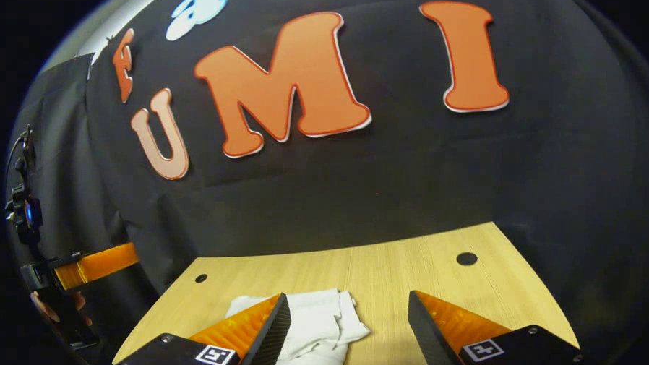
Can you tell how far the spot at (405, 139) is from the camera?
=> 45.7cm
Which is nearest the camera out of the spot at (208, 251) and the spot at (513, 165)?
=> the spot at (513, 165)
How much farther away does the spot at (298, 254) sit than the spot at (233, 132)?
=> 20.0cm
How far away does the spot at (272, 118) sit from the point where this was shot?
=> 46.9cm
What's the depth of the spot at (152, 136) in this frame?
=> 56.0cm
